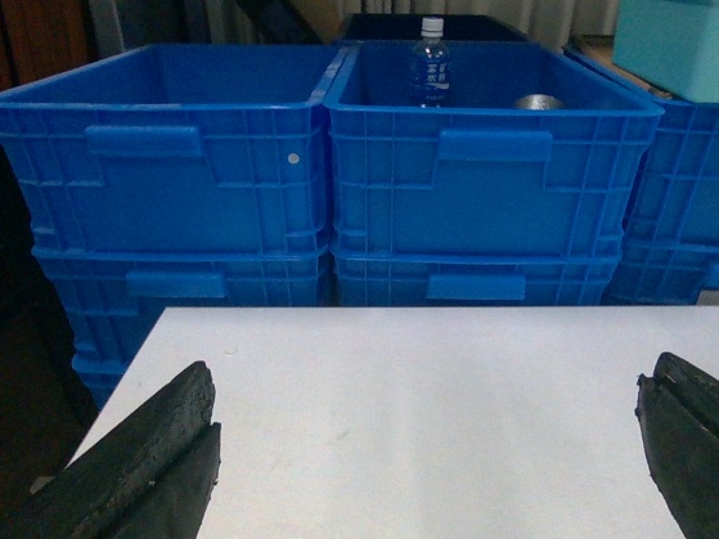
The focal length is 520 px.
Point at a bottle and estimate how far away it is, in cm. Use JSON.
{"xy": [431, 53], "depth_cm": 75.2}
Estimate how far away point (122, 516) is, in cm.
7.5
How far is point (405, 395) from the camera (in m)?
0.452
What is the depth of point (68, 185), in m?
0.502
